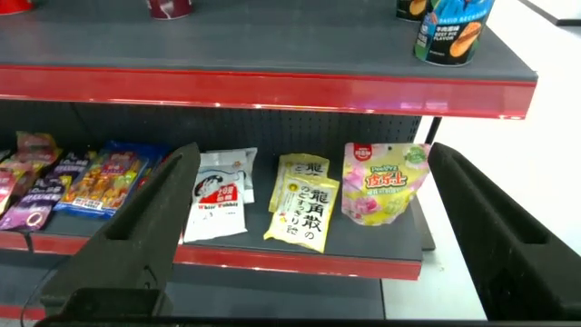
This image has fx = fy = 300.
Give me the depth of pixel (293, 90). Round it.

33 centimetres

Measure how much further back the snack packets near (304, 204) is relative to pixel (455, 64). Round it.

37 centimetres

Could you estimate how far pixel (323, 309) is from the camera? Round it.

95 centimetres

